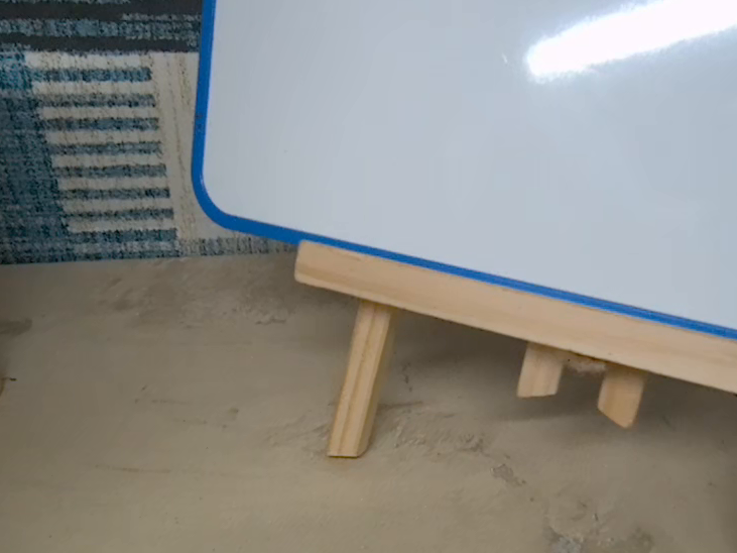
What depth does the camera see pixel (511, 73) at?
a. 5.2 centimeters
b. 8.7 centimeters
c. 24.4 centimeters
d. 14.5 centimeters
c.

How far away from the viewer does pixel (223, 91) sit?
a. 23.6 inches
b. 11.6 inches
b.

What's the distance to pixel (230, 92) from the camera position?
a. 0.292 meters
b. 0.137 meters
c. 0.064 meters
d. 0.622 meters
a.

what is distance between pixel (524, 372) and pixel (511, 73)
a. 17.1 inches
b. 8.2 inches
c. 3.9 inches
c.

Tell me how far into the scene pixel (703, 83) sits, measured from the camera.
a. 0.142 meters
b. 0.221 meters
b.

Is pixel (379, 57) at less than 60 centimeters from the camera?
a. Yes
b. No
a.

